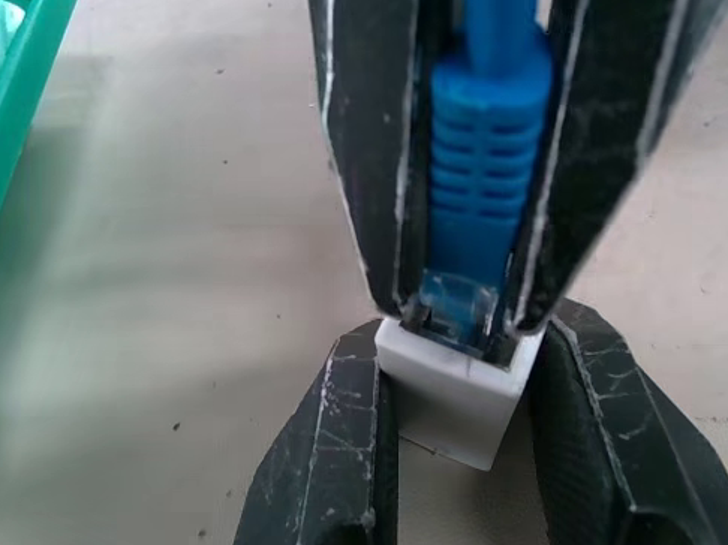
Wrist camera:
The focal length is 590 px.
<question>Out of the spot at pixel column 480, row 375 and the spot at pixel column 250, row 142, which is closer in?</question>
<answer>The nearer one is the spot at pixel column 480, row 375.</answer>
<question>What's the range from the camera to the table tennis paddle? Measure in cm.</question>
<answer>I can't tell, because I don't see any table tennis paddle.</answer>
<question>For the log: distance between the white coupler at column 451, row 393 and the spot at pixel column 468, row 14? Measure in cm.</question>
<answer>Around 4.5 centimeters, point to point.</answer>
